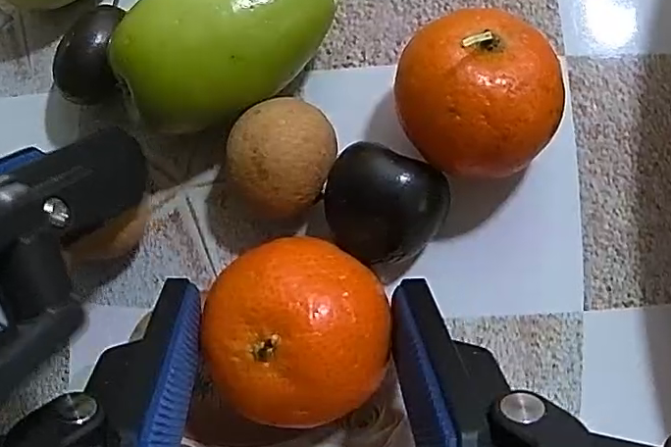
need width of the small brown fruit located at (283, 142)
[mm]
23 millimeters
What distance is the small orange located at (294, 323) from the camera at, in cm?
10.7 centimeters
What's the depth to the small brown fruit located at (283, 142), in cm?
12.8 centimeters
